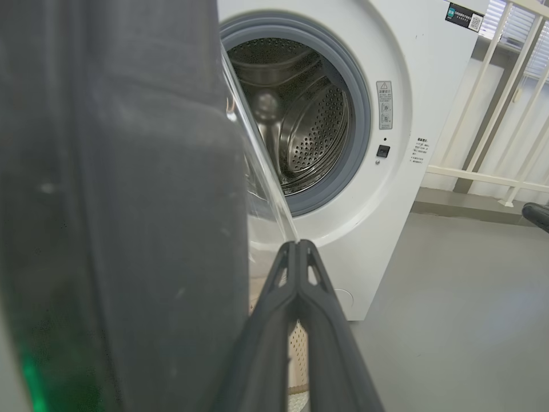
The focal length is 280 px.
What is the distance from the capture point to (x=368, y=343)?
65.5cm

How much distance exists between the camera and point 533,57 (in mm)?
901

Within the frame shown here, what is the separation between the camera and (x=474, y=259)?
99.3 centimetres

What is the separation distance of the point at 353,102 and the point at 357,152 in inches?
3.63

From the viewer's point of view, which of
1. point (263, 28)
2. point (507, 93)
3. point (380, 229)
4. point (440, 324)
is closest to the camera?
point (263, 28)

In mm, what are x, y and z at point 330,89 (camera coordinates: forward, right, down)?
(480, 98, -203)

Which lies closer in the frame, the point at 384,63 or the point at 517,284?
the point at 384,63

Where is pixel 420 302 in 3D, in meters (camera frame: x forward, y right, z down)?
(0.789, 0.425, 0.284)

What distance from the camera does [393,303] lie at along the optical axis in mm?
779

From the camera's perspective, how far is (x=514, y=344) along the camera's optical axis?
0.683m

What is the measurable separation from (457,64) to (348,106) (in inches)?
7.17

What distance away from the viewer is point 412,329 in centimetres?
71.0

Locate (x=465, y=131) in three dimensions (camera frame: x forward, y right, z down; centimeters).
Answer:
(111.0, 81.2, -31.5)

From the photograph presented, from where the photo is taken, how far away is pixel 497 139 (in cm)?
108.4

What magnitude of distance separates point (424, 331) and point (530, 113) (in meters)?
0.978

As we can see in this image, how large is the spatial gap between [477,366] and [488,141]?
906mm

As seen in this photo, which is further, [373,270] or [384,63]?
[373,270]

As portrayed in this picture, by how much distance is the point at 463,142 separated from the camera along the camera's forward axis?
1.132 m

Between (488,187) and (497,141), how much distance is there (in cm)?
23.6

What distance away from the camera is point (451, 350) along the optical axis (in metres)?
0.665

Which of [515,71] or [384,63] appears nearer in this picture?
[384,63]

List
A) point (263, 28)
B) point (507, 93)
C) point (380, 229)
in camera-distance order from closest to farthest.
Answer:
point (263, 28) → point (380, 229) → point (507, 93)

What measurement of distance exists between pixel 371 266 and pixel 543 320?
0.633 metres
